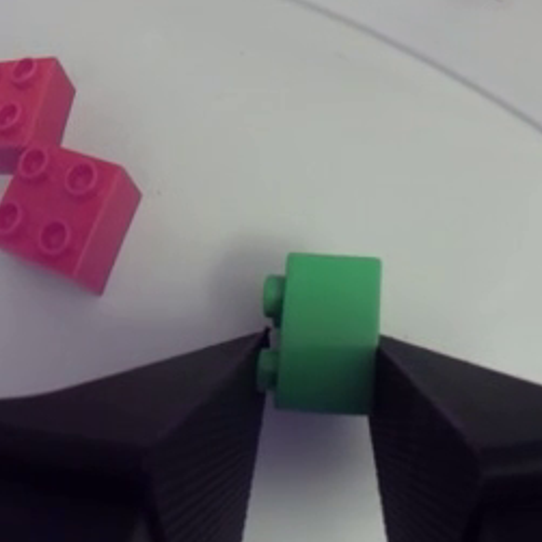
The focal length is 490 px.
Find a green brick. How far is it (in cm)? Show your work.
Location: (329, 327)
Edge pixels: (312, 410), (327, 255)
Apparent size = √((327 - 312)² + (410 - 255)²) = 156 px
Actual size ≈ 3.2 cm
Distance = focal length × actual size / apparent size = 490 × 3.2 / 156 = 10.1 cm
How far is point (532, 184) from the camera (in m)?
0.143
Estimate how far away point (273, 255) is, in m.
0.130
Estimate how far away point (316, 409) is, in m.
0.093
